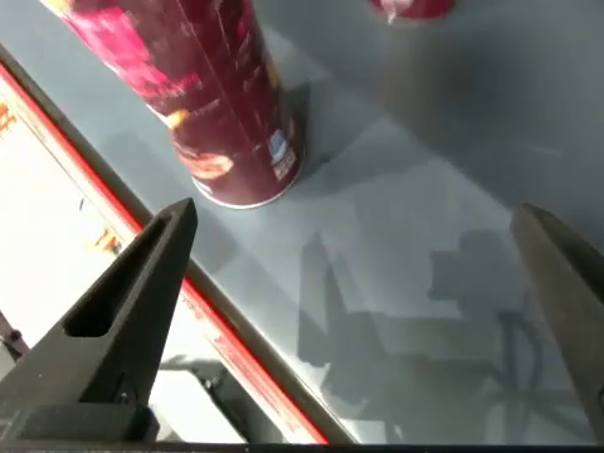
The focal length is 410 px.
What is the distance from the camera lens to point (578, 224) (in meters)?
0.22

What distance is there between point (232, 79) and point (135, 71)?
3.4 centimetres

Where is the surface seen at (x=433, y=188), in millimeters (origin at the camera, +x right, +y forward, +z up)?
(77, 236, 22)

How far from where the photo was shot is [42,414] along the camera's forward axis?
6.3cm

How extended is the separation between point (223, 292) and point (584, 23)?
283 mm

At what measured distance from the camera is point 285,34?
0.935ft

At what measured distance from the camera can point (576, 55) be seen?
24.8 centimetres

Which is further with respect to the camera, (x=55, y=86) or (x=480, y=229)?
(x=55, y=86)

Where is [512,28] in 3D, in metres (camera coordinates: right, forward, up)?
(0.139, 0.262, 0.131)

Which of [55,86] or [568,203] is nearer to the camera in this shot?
[568,203]

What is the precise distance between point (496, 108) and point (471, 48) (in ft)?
0.16

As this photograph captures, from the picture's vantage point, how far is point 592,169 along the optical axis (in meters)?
0.23

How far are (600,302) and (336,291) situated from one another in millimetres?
150

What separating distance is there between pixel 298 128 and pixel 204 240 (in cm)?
8.6

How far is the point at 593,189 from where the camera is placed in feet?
0.73

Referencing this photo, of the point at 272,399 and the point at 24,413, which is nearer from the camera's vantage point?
the point at 24,413

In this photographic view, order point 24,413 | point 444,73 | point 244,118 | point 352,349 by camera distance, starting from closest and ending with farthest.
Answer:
point 24,413 < point 244,118 < point 352,349 < point 444,73

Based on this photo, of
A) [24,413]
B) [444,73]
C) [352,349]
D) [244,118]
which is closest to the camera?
[24,413]

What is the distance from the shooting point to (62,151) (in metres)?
0.27

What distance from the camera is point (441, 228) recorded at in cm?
22.7

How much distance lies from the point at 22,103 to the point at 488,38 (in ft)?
1.05

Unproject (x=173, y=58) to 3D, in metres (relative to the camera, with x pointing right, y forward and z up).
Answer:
(-0.040, 0.131, 0.053)

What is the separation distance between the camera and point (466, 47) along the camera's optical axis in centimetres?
26.3
